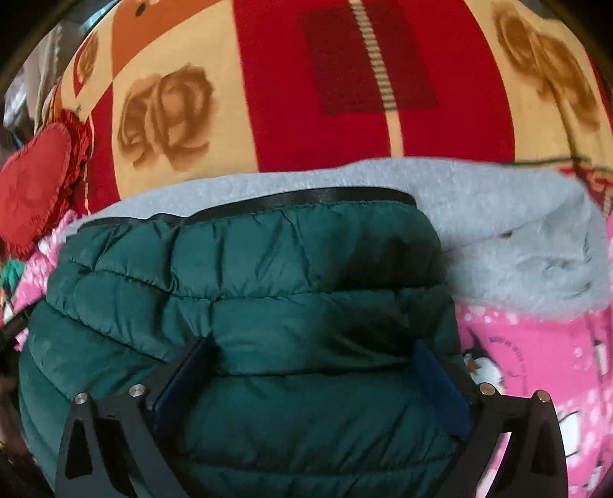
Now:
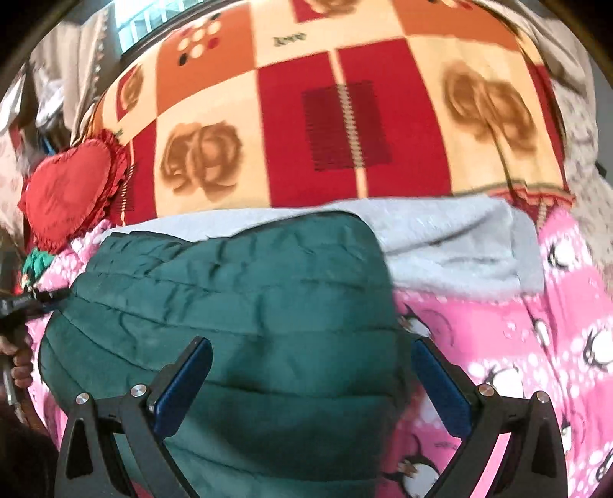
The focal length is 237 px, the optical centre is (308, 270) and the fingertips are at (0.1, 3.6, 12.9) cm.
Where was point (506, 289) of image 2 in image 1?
[579, 304]
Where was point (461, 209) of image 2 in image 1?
[540, 186]
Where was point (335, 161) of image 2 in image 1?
[353, 103]
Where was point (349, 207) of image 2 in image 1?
[382, 170]
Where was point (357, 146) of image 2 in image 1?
[386, 82]
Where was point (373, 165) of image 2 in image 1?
[411, 111]
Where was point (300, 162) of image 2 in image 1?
[300, 106]
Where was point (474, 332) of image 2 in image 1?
[544, 365]
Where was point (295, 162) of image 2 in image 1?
[293, 105]
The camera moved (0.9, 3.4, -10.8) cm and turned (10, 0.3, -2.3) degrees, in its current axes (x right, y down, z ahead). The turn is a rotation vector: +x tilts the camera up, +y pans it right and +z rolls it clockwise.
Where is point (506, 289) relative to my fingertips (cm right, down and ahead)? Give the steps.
Match in image 1: (579, 304)
Lens distortion: too large to triangulate
Depth by eye: about 19.5 cm
Right of the camera: about 22.1 cm
Down from the camera: about 2.1 cm
Offset = (right, down, depth) - fingertips = (22.1, 2.1, 19.5) - (0.1, 3.6, 12.9) = (22.0, -1.5, 6.6) cm
Is that point where the fingertips would close? no
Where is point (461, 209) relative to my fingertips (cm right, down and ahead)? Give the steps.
Match in image 1: (540, 186)
Lens distortion: too large to triangulate
Depth by eye: about 24.3 cm
Right of the camera: about 19.1 cm
Down from the camera: about -7.6 cm
Offset = (right, down, depth) - fingertips = (19.1, -7.6, 24.3) - (0.1, 3.6, 12.9) = (19.0, -11.2, 11.4) cm
Is that point where the fingertips would close? no
